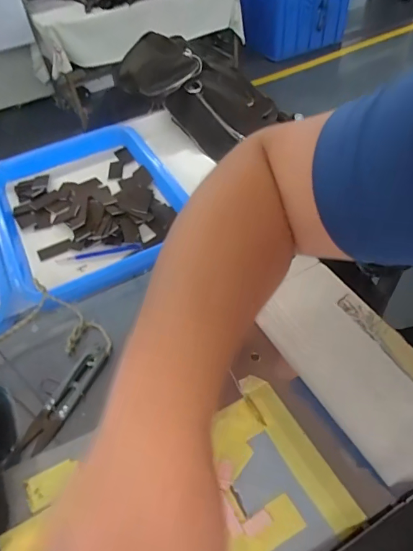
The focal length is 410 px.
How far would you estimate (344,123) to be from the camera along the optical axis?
0.927 feet

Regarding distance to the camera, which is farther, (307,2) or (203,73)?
(307,2)

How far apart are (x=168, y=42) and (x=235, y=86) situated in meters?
0.134

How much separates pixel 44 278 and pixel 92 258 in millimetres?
59

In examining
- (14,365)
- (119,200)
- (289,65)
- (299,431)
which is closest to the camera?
(299,431)

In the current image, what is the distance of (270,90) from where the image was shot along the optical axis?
8.676 ft

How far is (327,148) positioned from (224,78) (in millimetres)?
504

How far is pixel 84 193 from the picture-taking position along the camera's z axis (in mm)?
565

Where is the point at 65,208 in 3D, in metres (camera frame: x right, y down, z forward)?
(-0.186, -0.088, 0.547)

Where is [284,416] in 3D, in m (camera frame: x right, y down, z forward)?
(0.062, 0.112, 0.331)

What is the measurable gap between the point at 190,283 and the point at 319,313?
165 mm

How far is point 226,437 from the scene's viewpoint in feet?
1.080

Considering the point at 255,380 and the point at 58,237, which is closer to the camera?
the point at 255,380

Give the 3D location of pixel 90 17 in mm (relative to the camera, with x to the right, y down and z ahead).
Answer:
(-492, -1096, 1761)

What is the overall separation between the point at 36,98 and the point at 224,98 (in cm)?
194.7

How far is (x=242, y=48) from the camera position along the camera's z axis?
7.651ft

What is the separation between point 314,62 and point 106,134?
94.53 inches

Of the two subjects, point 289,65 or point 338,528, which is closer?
point 338,528

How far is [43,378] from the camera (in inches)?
14.65

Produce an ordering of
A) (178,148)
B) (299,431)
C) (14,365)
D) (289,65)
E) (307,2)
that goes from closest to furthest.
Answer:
(299,431) < (14,365) < (178,148) < (307,2) < (289,65)

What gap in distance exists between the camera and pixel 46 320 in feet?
1.357

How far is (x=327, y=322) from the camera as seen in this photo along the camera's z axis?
412 millimetres

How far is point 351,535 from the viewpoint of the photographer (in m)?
0.277
